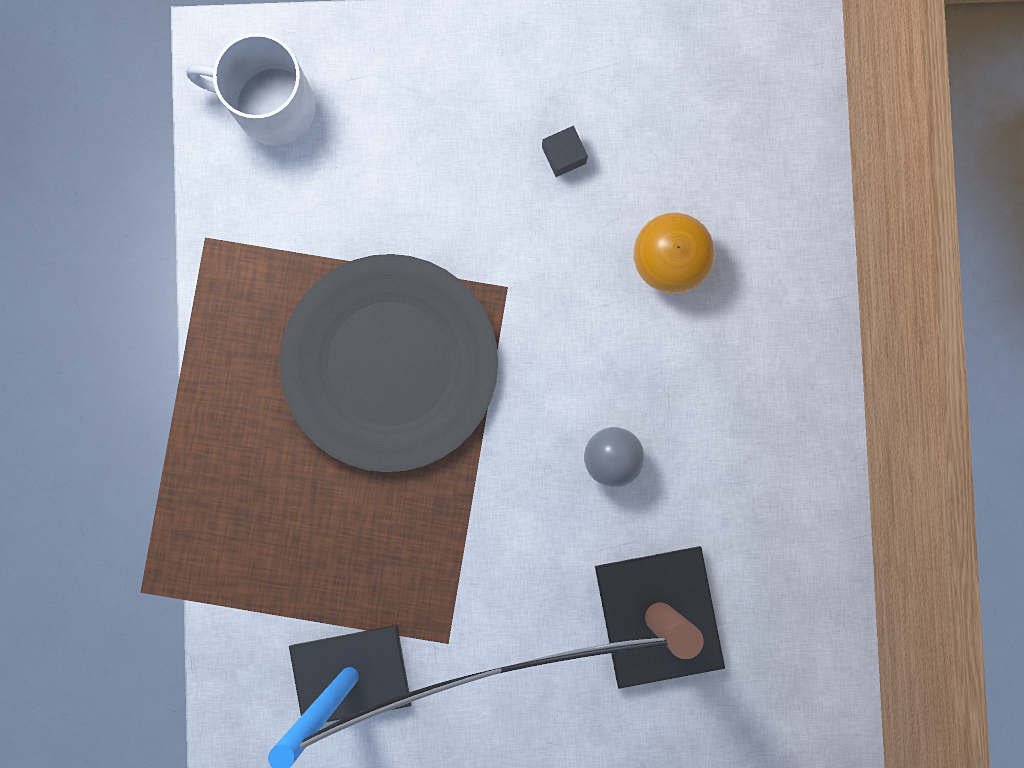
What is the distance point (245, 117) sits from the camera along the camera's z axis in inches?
51.88

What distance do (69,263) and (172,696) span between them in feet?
2.415

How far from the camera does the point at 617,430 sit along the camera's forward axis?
1.359 m

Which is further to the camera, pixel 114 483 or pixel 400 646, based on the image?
pixel 114 483

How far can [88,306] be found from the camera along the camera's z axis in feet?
7.702

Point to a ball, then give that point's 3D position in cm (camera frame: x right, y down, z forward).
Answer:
(614, 457), at (9.8, 7.0, 134.2)

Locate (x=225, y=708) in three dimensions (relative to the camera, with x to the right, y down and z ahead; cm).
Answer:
(-28.1, 31.8, 138.5)

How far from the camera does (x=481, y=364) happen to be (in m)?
1.394

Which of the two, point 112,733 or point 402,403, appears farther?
point 112,733

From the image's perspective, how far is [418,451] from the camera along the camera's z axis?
1.388 meters

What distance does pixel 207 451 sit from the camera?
1402 mm

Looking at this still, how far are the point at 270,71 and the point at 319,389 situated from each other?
326mm

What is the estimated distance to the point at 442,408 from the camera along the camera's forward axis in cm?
139.8

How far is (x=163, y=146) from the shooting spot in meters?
2.366

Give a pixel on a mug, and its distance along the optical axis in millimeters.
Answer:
(260, 88), 1423 millimeters

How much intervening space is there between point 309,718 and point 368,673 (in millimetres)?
294

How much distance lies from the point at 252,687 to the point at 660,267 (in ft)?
1.875

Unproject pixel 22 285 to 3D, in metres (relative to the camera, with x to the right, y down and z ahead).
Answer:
(-0.815, -0.164, 2.350)
